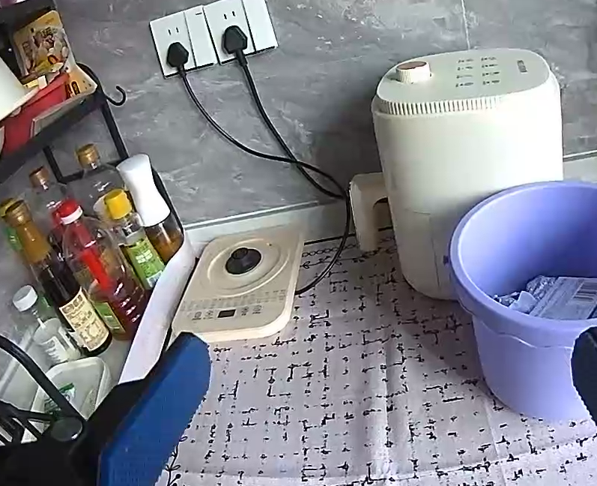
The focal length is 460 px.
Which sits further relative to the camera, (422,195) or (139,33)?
(139,33)

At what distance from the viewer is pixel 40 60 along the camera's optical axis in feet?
1.98

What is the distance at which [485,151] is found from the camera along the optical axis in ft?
1.32

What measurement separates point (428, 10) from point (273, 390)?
20.42 inches

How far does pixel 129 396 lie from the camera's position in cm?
9.2

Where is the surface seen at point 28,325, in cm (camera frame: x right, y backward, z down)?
(-42.7, -62.3, 13.5)

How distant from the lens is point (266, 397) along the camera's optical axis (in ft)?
1.68

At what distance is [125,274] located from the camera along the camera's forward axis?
639mm

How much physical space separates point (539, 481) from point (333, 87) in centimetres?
54.8

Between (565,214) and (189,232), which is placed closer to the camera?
(565,214)

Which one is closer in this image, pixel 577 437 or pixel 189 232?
pixel 577 437

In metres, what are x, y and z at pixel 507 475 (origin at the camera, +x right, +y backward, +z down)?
(0.174, -0.343, 0.213)

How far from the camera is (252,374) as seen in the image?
1.792ft

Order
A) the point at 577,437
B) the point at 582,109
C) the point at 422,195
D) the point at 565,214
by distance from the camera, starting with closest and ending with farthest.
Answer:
the point at 577,437
the point at 565,214
the point at 422,195
the point at 582,109

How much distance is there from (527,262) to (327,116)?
1.163 feet

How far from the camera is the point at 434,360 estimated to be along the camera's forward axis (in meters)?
0.48

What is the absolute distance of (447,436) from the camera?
39.8 centimetres

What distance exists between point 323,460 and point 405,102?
35.9 cm

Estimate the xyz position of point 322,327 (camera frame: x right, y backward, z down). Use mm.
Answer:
(28, -576, 106)

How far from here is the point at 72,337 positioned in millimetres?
638

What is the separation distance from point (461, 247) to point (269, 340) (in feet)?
0.98

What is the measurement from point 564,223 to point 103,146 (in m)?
0.68

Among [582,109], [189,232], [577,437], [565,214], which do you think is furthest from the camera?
[189,232]
